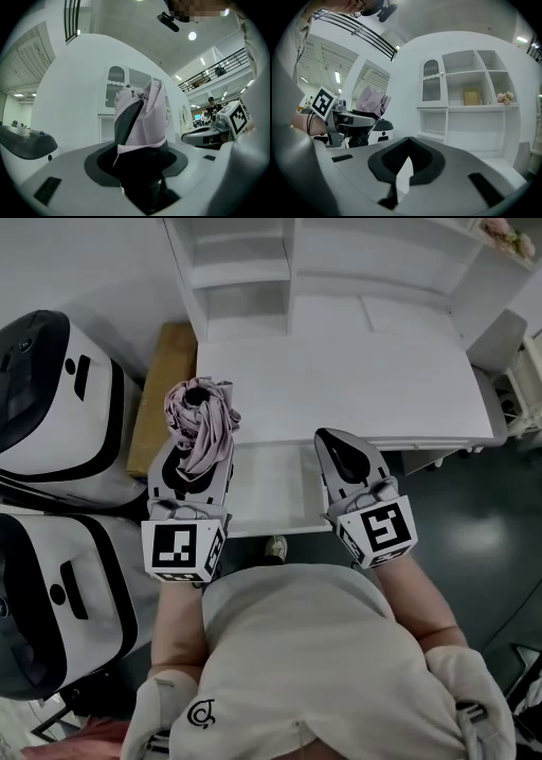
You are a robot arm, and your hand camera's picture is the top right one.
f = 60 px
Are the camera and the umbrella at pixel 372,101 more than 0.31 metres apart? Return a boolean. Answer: False
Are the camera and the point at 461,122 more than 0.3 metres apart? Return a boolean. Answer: True
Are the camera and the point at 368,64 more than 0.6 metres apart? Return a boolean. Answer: True
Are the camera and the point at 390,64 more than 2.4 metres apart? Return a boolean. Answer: False
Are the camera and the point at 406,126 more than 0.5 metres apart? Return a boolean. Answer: True
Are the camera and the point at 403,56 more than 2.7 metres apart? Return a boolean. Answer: False
